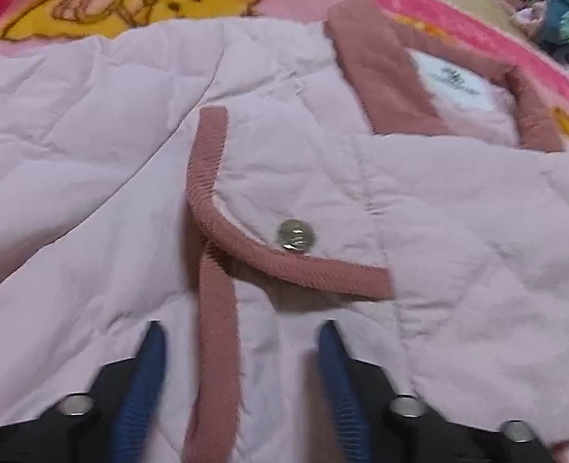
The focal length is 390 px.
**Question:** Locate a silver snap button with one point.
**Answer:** (294, 234)

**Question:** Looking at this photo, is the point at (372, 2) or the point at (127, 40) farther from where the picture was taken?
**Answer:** the point at (372, 2)

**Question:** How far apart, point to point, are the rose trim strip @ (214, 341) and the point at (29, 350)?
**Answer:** around 7cm

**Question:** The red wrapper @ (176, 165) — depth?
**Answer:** red wrapper not visible

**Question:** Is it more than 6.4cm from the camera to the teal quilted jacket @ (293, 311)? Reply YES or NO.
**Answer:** teal quilted jacket not found

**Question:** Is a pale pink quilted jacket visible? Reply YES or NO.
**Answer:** YES

